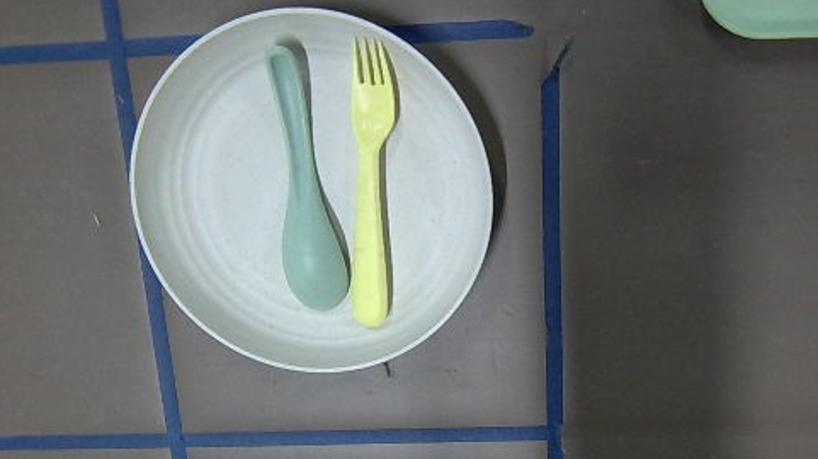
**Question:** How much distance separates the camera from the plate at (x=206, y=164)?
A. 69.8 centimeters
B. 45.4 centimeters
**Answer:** B.

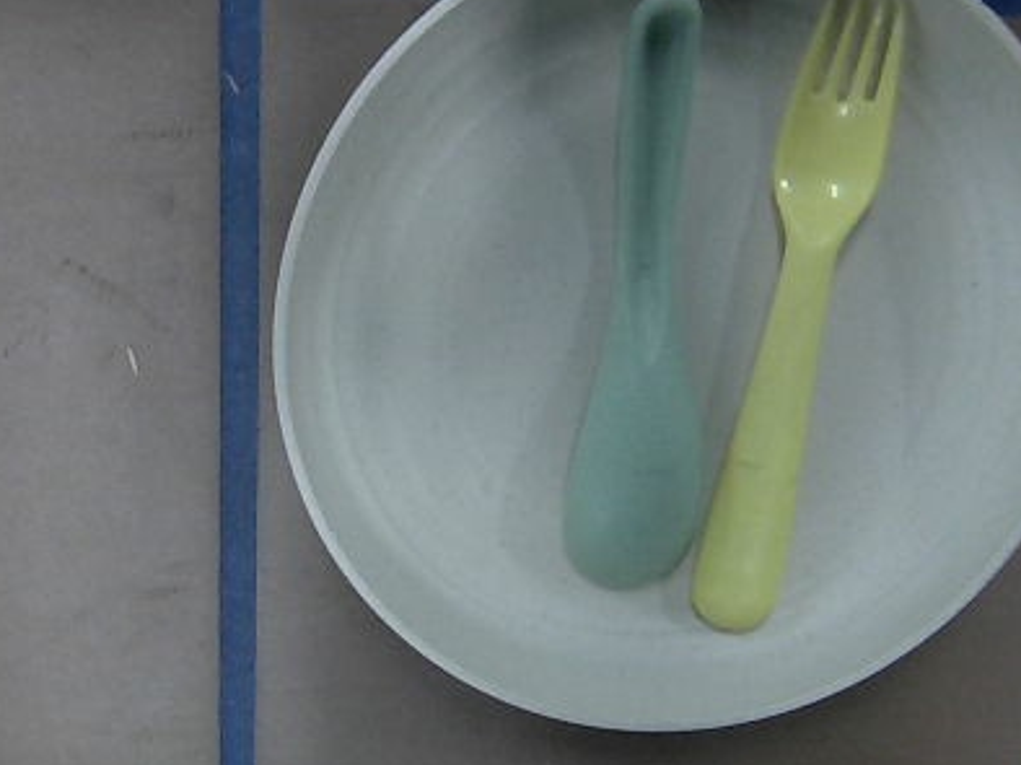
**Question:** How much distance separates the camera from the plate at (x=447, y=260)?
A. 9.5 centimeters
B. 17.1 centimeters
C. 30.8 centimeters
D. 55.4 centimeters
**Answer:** C.

